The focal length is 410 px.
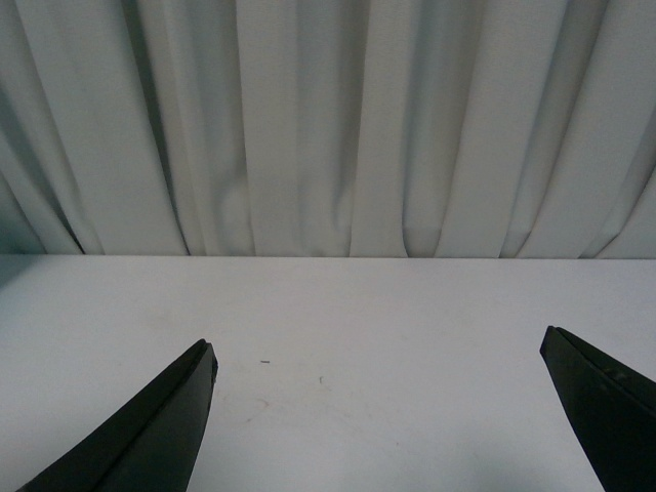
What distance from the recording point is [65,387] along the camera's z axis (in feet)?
1.363

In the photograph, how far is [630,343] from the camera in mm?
464

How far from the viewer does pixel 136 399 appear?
0.077 m

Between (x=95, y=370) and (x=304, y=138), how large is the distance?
1.157 ft

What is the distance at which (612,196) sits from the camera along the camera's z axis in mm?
529

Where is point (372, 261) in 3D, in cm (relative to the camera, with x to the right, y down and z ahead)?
(6.6, 1.6, 61.4)

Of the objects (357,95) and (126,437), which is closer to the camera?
(126,437)

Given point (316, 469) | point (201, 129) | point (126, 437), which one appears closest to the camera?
point (126, 437)

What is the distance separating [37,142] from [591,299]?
758 millimetres

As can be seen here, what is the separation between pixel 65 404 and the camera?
1.305 feet

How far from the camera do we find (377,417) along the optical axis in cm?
38.1

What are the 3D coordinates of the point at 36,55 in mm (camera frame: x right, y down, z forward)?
(-326, -218, 452)

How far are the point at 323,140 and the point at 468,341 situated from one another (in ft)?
0.970

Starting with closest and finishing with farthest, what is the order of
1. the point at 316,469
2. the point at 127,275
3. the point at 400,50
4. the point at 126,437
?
the point at 126,437 < the point at 316,469 < the point at 400,50 < the point at 127,275

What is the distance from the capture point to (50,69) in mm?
459

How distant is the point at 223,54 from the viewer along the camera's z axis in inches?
18.19

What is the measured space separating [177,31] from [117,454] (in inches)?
18.48

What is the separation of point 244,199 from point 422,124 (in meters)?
0.258

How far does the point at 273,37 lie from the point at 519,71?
26.6 centimetres

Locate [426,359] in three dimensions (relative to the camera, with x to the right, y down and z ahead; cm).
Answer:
(10.8, 11.9, 44.6)

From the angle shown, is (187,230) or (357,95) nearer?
(357,95)

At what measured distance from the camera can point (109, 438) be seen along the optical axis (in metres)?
0.067

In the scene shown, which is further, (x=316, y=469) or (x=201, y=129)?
(x=201, y=129)
